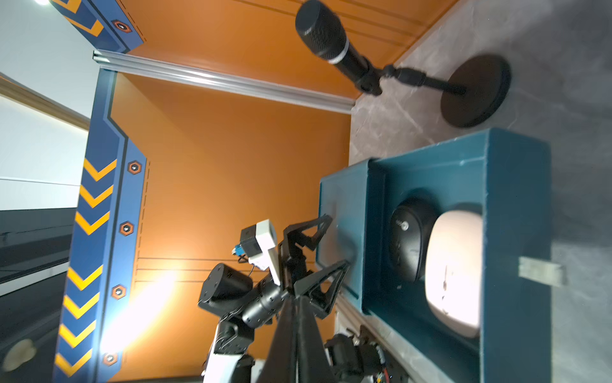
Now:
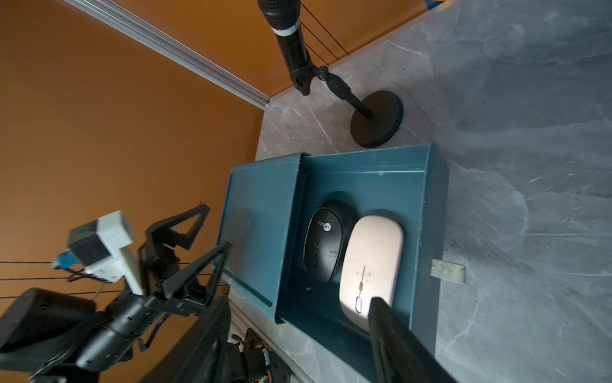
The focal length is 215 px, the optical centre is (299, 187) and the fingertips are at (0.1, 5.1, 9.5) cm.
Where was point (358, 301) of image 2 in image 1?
[444, 301]
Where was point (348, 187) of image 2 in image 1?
[428, 182]
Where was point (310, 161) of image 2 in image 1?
[382, 163]
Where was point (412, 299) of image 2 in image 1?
[483, 302]
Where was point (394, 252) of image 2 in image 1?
[479, 249]
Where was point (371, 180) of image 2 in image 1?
[452, 171]
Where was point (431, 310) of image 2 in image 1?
[532, 316]
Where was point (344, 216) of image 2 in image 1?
[421, 213]
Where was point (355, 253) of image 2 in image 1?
[436, 251]
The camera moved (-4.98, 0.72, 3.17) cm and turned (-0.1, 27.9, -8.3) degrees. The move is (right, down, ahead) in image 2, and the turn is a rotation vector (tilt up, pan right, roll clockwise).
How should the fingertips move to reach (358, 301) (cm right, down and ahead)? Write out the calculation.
Match in image 1: (444, 301)
Lens distortion: small
Without the rotation = (444, 301) rotated by (0.1, -27.9, 8.3) degrees = (308, 293)
Shift in x = 308 - 358 = -50 px
Pixels from centre = 308 - 299 = 9 px
Depth = (focal length * move right - pixels from centre * move ahead) / shift = (215 * (-4.98) - 9 * 3.17) / (-50) = (-1070.7 - 28.53) / (-50) = -1099.23 / (-50) = 22.0 cm
Right of the camera ~ 6.1 cm
Down from the camera ~ 10.9 cm
Offset = (right, down, depth) - fingertips = (6.1, 10.9, 22.0) - (0.1, 5.1, 9.5) = (6.0, 5.8, 12.5) cm
Would the fingertips close on that exact spot? no
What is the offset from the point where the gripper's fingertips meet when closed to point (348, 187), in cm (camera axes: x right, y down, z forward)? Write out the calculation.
Match in image 1: (428, 182)
Lens distortion: small
Without the rotation = (428, 182) rotated by (0.1, -27.9, 8.3) degrees = (310, 191)
Shift in x = 310 - 348 = -38 px
Pixels from centre = 310 - 299 = 11 px
Depth = (focal length * move right - pixels from centre * move ahead) / shift = (215 * (-4.98) - 11 * 3.17) / (-38) = (-1070.7 - 34.87) / (-38) = -1105.57 / (-38) = 29.1 cm
Right of the camera = (x - centre x) * depth / focal length = (348 - 299) * 29.1 / 215 = 6.6 cm
Down from the camera = (y - centre y) * depth / focal length = (187 - 187) * 29.1 / 215 = 0.0 cm
Offset = (right, down, depth) - fingertips = (6.6, 0.0, 29.1) - (0.1, 5.1, 9.5) = (6.5, -5.1, 19.6) cm
Would the fingertips close on that exact spot? no
